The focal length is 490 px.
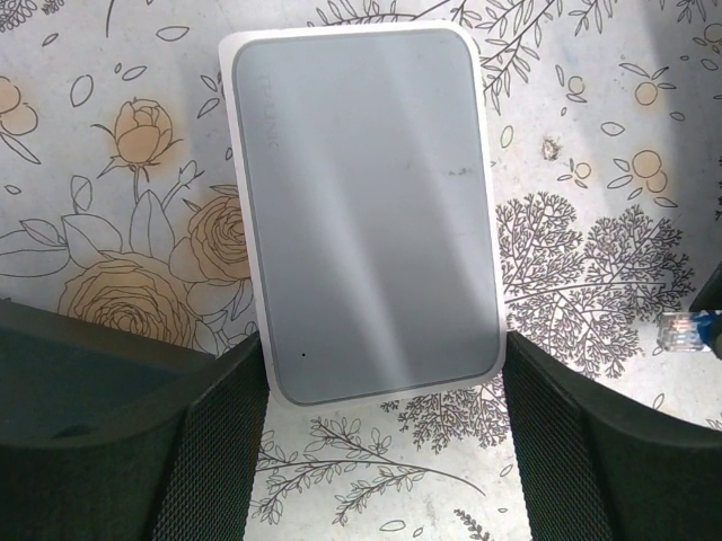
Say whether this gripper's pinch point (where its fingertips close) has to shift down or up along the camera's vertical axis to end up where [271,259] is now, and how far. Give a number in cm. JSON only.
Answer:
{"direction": "up", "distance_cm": 2.3}

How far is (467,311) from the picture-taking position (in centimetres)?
13.7

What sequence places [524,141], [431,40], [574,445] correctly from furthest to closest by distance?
[524,141] → [431,40] → [574,445]

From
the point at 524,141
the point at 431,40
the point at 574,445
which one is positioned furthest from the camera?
the point at 524,141

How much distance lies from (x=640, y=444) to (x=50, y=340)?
0.412 feet

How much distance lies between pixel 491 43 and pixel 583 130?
43mm

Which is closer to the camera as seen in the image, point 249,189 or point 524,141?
point 249,189

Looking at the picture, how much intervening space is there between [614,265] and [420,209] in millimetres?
81

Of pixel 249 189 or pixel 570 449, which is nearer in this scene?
pixel 570 449

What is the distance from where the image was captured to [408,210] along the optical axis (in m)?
0.132

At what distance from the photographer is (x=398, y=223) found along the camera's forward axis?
0.434 ft

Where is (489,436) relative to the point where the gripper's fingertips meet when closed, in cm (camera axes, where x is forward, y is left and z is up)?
(1.6, -3.5, -3.8)

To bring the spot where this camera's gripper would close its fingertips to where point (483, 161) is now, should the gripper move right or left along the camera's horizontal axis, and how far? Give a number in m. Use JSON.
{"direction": "right", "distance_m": 0.025}

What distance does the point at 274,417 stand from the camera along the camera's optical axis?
0.518 ft

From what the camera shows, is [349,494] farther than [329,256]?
Yes

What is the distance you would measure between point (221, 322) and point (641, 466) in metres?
0.122

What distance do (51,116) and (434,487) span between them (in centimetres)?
16.6

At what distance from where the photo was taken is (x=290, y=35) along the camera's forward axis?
126 millimetres

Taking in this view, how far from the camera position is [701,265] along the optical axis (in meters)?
0.167

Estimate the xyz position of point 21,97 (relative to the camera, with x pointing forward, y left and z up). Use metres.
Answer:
(0.144, 0.095, 0.049)

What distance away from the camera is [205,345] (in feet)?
0.506

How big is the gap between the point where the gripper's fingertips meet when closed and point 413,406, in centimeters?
3.0

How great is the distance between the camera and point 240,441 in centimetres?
11.5

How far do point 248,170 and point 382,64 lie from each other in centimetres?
4.5

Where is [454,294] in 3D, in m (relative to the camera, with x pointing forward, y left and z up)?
(0.136, -0.027, -0.007)

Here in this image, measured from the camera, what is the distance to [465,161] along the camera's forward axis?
13.2cm

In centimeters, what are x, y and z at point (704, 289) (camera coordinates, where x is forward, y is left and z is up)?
(15.4, -11.6, -0.6)
